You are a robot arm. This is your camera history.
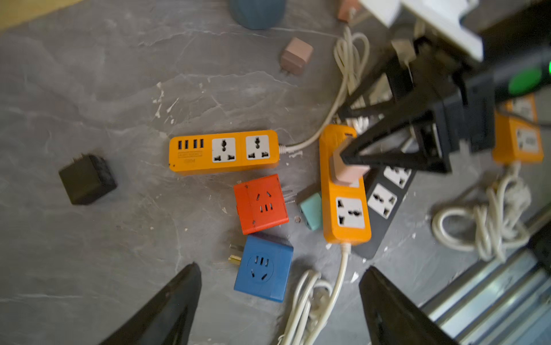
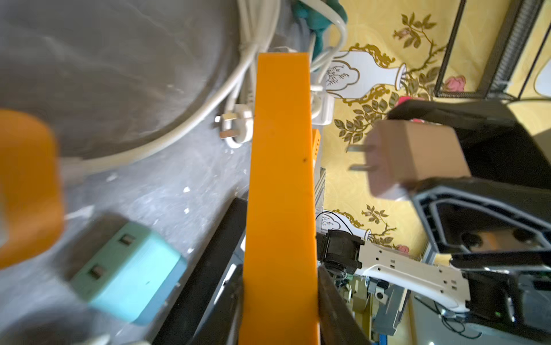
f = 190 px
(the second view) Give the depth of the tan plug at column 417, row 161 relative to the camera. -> 9.8 centimetres from the camera.
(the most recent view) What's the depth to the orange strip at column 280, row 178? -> 8.6 centimetres from the camera.
